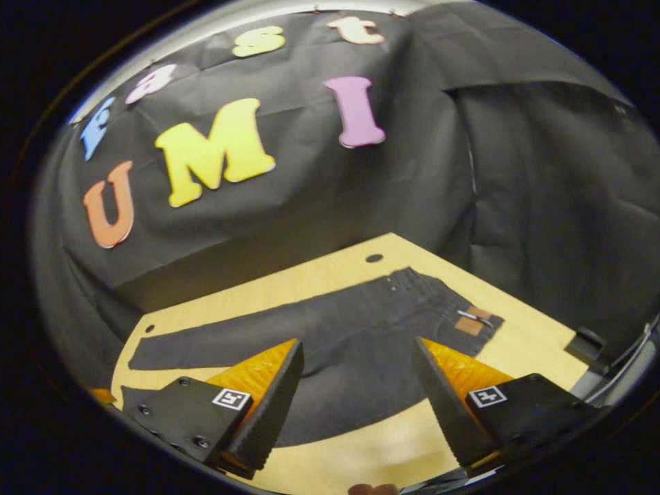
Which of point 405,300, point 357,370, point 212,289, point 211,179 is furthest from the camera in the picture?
point 212,289

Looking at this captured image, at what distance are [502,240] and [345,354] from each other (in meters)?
0.902

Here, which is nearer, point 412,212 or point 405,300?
point 405,300

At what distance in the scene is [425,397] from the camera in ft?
0.669

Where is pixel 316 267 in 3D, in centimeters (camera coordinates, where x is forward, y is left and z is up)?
(71.5, 4.4, -7.2)

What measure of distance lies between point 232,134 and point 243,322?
0.574 m

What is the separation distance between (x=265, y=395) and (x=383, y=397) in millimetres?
236

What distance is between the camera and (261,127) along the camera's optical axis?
52.2 centimetres

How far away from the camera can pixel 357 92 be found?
0.546 meters

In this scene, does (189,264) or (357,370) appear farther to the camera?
(189,264)

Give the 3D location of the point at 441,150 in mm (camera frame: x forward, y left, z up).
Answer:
(713, -423, 439)

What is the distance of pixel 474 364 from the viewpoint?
0.274ft

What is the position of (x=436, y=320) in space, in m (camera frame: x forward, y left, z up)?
(0.324, -0.178, -0.140)

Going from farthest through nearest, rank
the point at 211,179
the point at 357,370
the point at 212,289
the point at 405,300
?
the point at 212,289
the point at 211,179
the point at 405,300
the point at 357,370

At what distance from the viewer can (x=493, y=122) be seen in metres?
0.568

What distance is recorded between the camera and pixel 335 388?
259mm

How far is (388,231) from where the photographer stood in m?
0.813

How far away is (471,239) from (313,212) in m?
0.750

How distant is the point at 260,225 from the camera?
2.129 ft

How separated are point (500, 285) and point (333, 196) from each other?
3.000 feet

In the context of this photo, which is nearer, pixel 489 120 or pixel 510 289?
pixel 489 120

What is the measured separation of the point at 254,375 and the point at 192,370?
0.457 m

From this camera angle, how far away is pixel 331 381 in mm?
275
